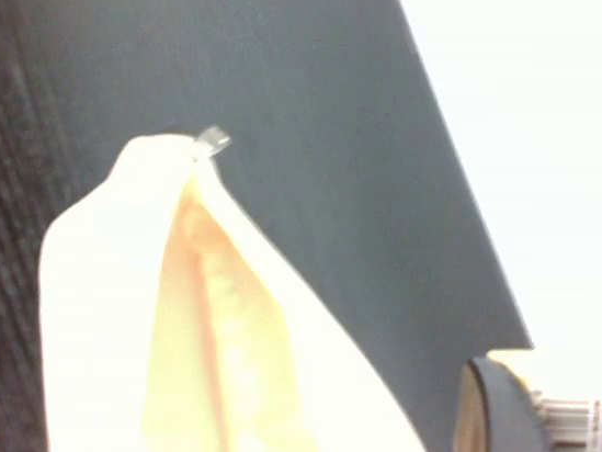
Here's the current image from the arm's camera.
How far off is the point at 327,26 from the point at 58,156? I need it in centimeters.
About 12.3 centimeters.
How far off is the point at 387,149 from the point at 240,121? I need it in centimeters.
About 6.8 centimeters.
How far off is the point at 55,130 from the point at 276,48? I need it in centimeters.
About 9.3 centimeters.
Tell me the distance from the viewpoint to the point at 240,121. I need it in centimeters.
About 26.0 centimeters.
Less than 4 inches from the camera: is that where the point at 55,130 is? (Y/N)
N.
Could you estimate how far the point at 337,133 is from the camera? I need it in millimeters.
About 276 millimeters.
